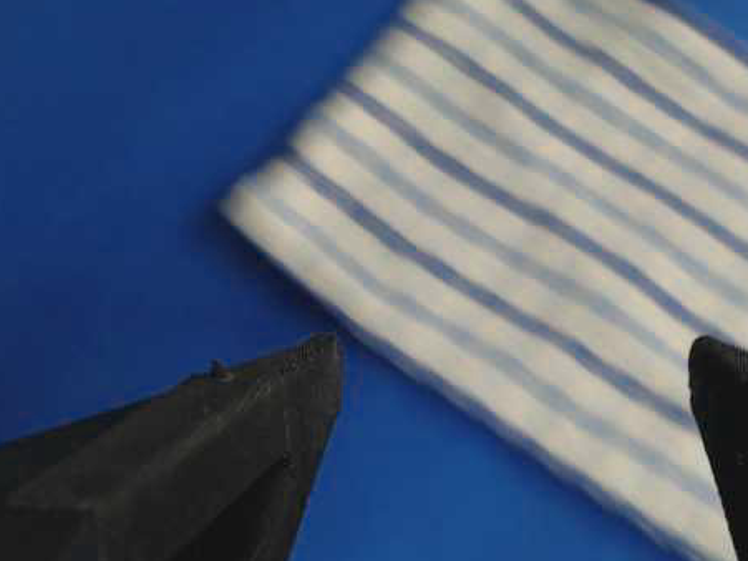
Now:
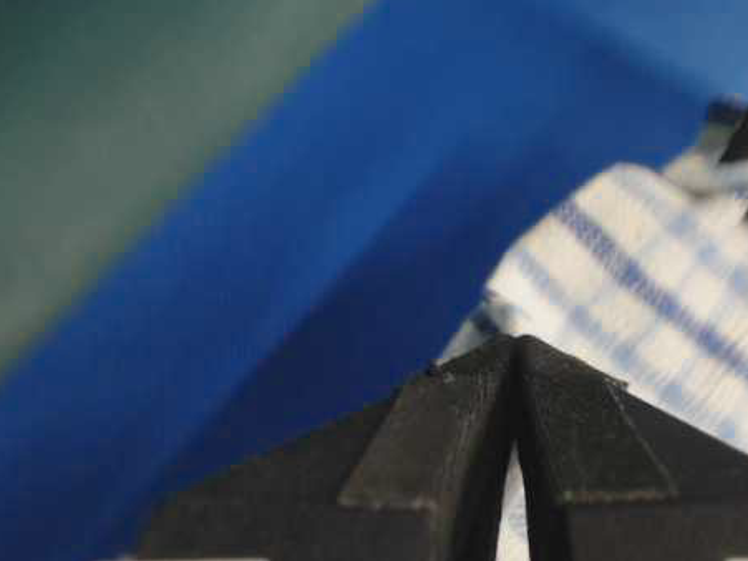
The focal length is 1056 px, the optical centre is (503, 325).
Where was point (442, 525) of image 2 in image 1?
on the gripper
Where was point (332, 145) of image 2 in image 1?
out of view
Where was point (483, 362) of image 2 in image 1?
on the gripper
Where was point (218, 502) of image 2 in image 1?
on the gripper
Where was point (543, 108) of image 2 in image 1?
out of view
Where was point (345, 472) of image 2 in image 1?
on the gripper
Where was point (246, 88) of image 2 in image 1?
out of view
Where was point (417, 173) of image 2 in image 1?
out of view
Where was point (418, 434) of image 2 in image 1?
on the gripper
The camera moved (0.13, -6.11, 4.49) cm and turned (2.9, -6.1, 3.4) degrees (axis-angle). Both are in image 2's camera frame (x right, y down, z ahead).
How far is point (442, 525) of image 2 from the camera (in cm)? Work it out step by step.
Match in image 1: it moves with the camera, so can't triangulate
Depth by eye ≈ 9.1 cm
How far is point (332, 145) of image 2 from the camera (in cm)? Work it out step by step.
Match in image 1: out of view, so can't triangulate
Depth by eye ≈ 25.9 cm
